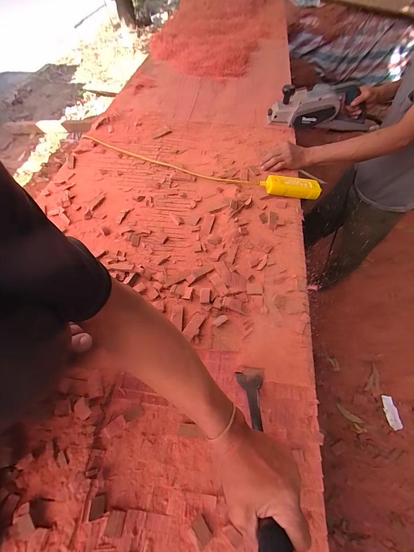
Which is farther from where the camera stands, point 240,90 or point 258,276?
point 240,90

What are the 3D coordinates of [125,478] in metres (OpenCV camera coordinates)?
(-0.131, 0.325, 0.393)

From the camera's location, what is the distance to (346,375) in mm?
1374

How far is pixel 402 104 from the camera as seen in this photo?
79.2 centimetres

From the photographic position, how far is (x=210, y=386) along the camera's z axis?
0.31 metres

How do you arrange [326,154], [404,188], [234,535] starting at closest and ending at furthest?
[234,535]
[326,154]
[404,188]

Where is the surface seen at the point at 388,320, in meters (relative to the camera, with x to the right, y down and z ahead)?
(1.152, 0.283, 1.554)

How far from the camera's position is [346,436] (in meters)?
1.24

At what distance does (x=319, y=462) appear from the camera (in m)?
0.41

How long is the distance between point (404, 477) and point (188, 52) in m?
2.35

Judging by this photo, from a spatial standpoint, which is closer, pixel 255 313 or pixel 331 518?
pixel 255 313

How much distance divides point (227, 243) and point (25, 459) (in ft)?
1.84

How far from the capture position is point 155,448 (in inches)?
16.35

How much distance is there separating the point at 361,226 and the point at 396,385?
0.91 m

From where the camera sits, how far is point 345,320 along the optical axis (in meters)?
1.56

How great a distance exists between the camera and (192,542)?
353 mm

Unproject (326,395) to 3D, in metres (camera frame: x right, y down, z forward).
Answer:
(0.644, 0.644, 1.317)

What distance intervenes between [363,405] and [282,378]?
3.878ft

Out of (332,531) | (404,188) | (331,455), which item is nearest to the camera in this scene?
(404,188)

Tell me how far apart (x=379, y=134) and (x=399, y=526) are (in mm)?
1569

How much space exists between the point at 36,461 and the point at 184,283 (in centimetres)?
39.2

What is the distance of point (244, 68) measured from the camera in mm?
1310

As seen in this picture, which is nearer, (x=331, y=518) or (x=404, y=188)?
(x=404, y=188)
